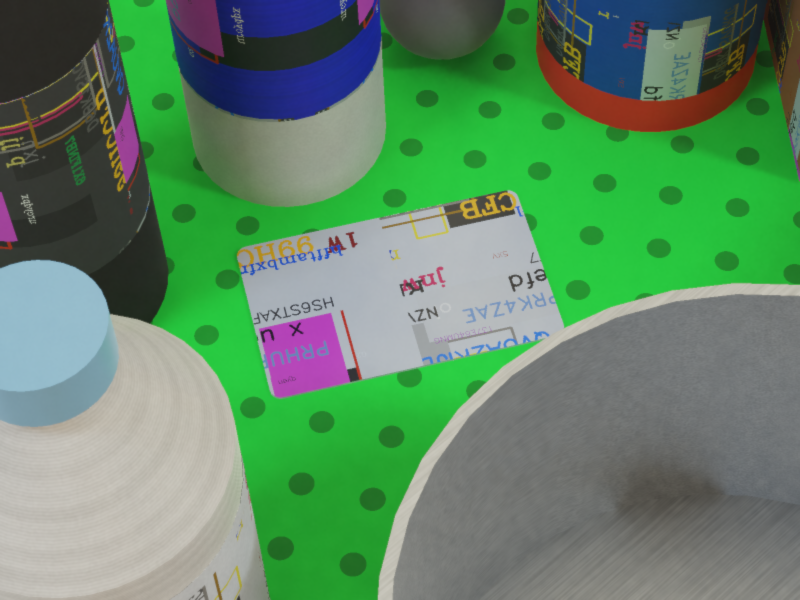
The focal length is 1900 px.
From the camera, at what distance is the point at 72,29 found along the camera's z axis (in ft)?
1.459

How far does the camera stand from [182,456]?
38.6cm

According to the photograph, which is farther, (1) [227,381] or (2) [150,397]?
(1) [227,381]

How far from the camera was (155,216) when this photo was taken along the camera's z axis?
53.7 centimetres

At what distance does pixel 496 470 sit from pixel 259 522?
0.292ft

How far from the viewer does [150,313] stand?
0.547 meters

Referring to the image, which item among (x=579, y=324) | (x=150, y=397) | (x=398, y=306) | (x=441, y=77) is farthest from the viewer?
(x=441, y=77)

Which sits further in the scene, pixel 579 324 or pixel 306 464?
pixel 306 464

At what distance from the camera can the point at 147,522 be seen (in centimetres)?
38.2

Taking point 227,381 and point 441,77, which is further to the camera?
point 441,77

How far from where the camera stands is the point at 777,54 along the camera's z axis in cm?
59.0

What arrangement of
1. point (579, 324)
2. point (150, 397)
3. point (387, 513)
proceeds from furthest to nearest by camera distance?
point (387, 513), point (579, 324), point (150, 397)

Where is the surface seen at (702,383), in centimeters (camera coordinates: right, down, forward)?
(7.4, 2.0, 46.4)

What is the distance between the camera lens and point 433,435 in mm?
526

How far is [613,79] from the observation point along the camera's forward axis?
568 millimetres

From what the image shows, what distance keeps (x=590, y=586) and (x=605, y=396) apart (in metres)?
0.063

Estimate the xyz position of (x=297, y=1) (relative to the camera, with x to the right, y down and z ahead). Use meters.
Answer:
(-0.027, -0.079, 0.501)

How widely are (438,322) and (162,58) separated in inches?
5.32

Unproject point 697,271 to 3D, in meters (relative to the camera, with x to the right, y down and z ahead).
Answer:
(0.087, -0.008, 0.555)

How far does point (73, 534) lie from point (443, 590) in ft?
0.379

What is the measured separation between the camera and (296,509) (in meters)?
0.514

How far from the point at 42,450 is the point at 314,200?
0.705 feet

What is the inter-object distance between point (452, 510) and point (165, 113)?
207 millimetres
